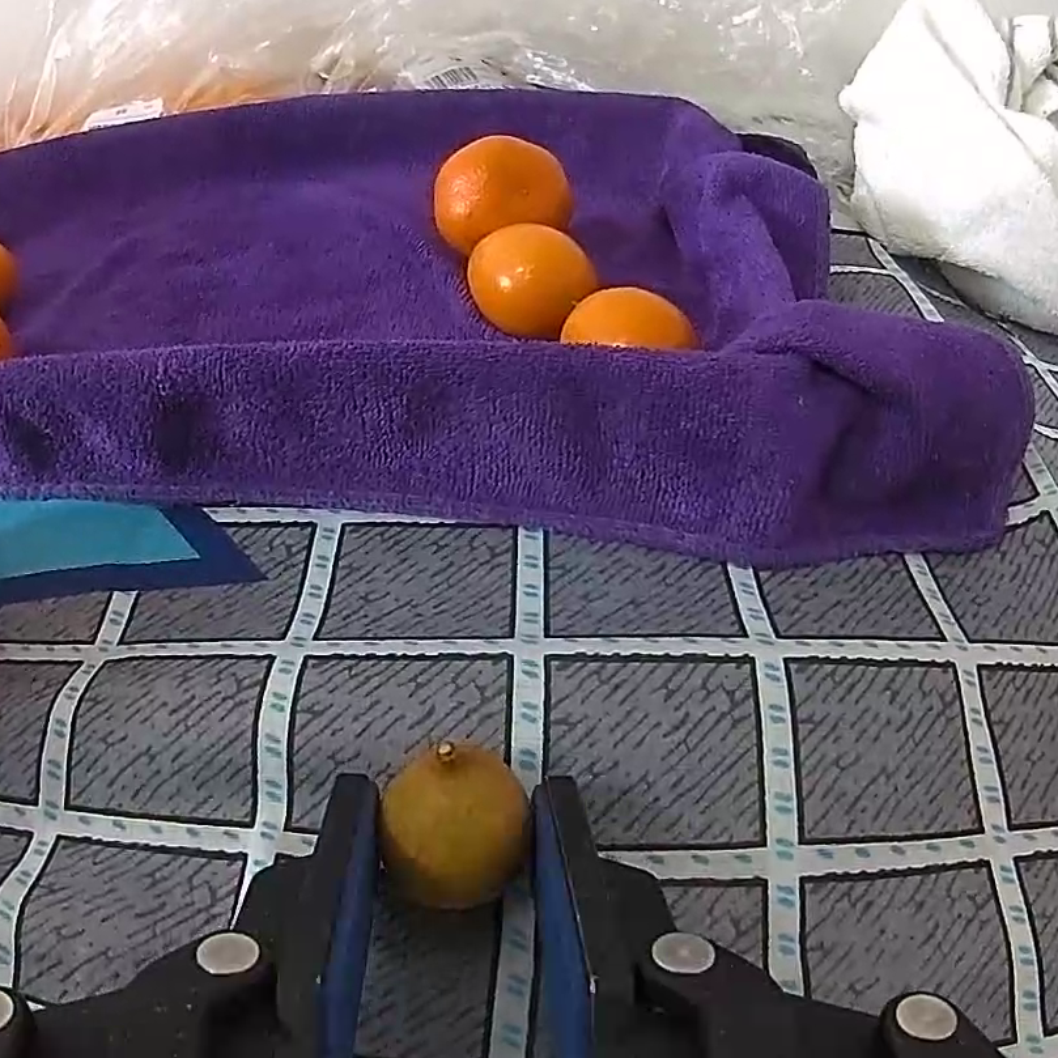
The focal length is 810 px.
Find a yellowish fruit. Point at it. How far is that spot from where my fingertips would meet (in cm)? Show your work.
Where the fingertips would meet: at (460, 820), depth ~ 12.9 cm
Yellowish fruit: at (455, 819), depth ~ 10.6 cm
Forward = object depth - fingertip depth = 10.6 - 12.9 = -2.3 cm
Right of the fingertips ~ -0.1 cm
Down from the fingertips ~ -0.7 cm
Straight-line distance = sqrt(forward**2 + right**2 + down**2) = sqrt((-2.3)**2 + (-0.1)**2 + (-0.7)**2) = 2.4 cm
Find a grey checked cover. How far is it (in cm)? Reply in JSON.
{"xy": [978, 778], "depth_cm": 12.0}
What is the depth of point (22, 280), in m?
0.264
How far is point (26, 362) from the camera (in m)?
0.161
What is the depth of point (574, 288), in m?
0.188
